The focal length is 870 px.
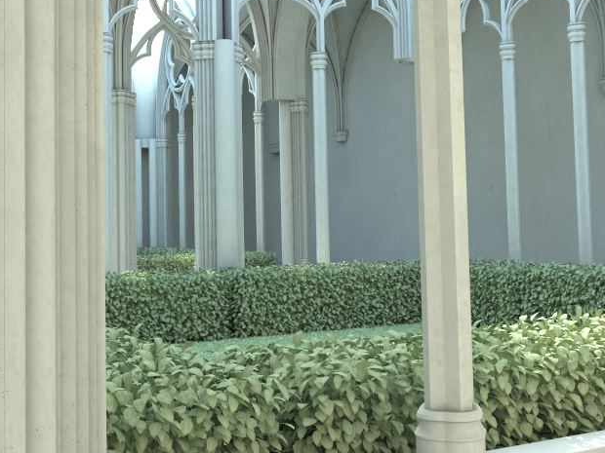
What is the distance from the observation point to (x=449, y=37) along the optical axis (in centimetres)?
318

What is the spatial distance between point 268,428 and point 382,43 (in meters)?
20.0

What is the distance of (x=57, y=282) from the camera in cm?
239

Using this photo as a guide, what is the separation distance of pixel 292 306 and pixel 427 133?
826cm

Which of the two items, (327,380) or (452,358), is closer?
(452,358)

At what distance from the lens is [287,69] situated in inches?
693

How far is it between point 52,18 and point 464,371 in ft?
6.19

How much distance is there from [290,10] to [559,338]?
46.5 ft

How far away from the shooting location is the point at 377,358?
13.0 ft

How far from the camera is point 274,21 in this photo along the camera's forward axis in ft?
57.3

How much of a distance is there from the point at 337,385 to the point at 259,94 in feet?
48.1

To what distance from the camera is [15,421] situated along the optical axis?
2181mm

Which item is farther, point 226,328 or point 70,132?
point 226,328

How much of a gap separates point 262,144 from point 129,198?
428cm

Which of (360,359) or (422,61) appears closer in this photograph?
(422,61)

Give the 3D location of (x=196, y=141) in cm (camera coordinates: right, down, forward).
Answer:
(-147, -117, 1188)

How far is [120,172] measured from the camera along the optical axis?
15.8 meters

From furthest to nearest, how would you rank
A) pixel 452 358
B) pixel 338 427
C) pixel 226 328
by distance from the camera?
pixel 226 328
pixel 338 427
pixel 452 358

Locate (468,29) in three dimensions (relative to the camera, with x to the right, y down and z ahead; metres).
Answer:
(3.74, -4.44, 19.43)

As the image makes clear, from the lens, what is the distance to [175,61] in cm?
2470

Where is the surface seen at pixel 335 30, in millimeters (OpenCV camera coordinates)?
(876, -5245, 22939)

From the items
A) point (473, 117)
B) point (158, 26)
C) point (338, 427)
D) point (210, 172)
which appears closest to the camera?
point (338, 427)

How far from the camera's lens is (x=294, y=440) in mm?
3538
